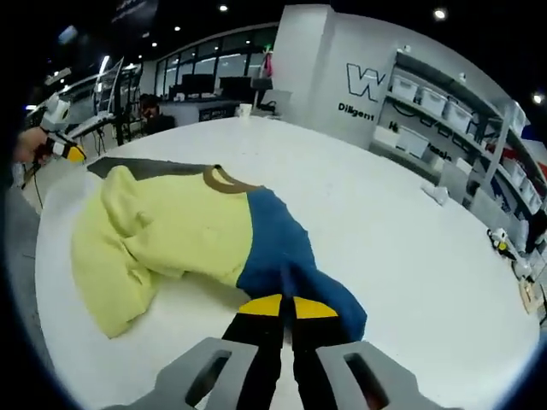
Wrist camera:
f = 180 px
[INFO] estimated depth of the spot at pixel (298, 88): 201.7 centimeters.
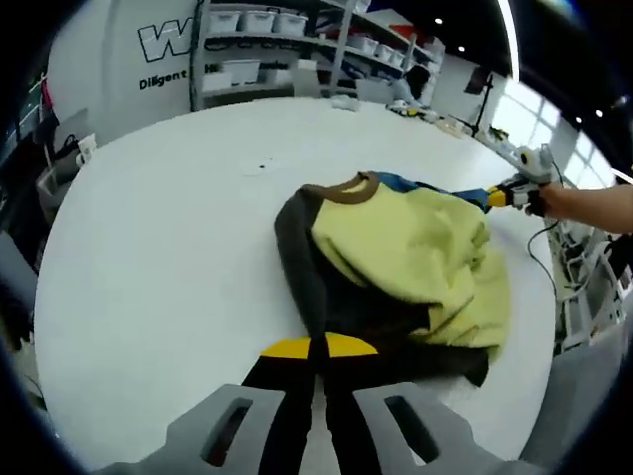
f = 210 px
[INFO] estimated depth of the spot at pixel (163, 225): 21.7 centimeters.
